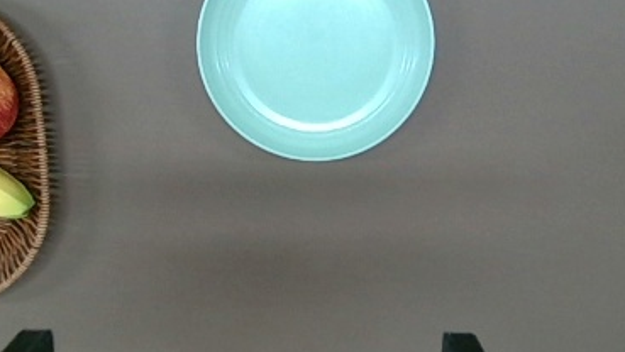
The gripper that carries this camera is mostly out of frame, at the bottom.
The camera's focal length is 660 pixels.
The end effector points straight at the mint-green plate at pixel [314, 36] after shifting 2.9 cm right and 8.0 cm up.
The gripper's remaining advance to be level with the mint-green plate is 41.2 cm.
